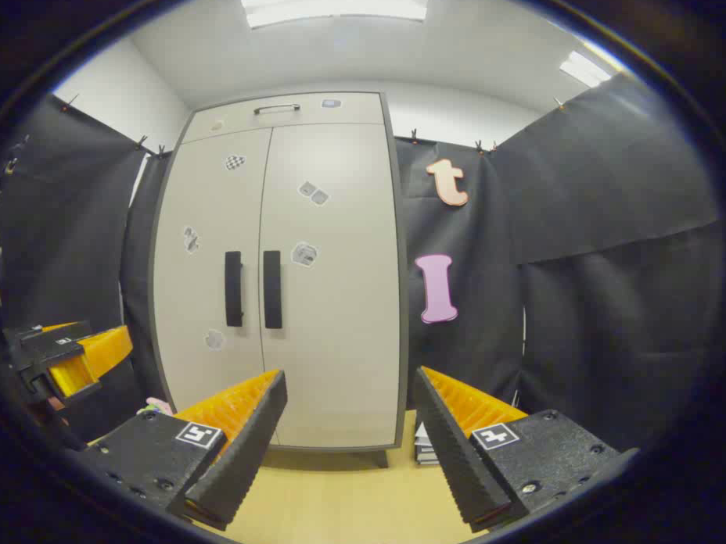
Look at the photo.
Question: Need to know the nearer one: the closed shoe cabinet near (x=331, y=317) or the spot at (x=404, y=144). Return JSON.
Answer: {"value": "closed shoe cabinet near (x=331, y=317)"}

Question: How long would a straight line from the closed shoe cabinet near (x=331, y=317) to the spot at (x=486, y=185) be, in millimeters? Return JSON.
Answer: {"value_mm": 1121}

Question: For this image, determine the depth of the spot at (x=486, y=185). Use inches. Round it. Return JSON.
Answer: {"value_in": 43}

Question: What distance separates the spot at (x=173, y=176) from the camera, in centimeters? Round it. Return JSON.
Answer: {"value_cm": 41}

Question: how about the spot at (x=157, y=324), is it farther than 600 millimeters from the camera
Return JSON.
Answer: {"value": false}

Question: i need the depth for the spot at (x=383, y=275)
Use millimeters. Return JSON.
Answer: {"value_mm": 441}

